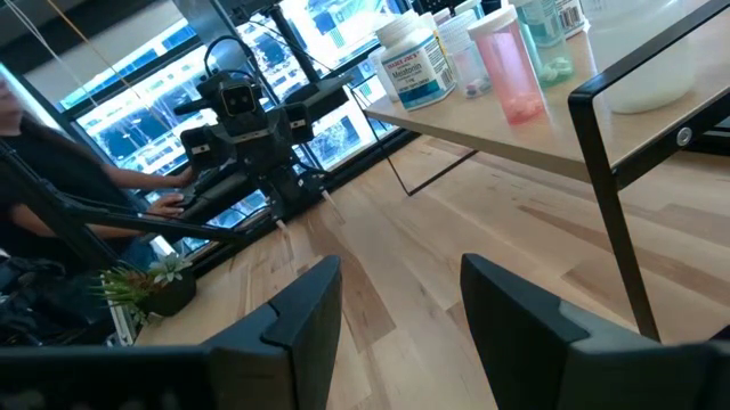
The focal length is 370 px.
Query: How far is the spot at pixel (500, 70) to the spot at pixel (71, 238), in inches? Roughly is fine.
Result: 30 inches
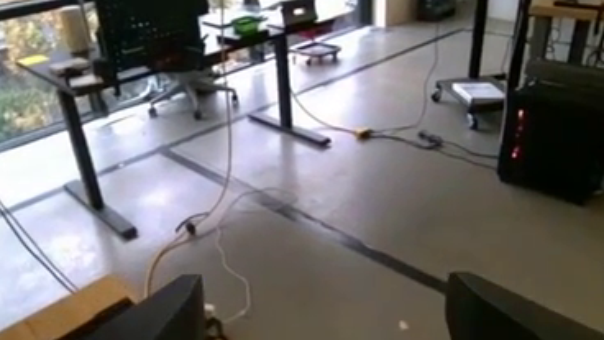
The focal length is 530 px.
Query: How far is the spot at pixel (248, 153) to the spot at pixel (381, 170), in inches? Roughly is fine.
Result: 34 inches
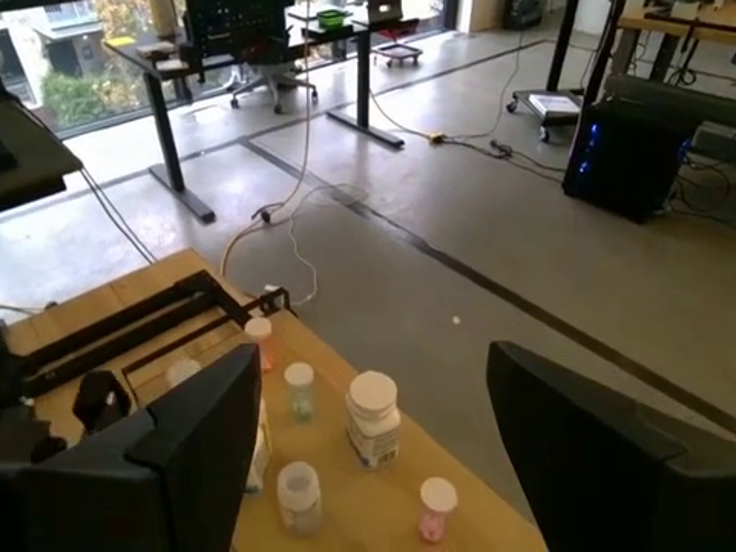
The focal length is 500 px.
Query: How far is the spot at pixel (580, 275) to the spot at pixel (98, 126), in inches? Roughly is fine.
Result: 133 inches
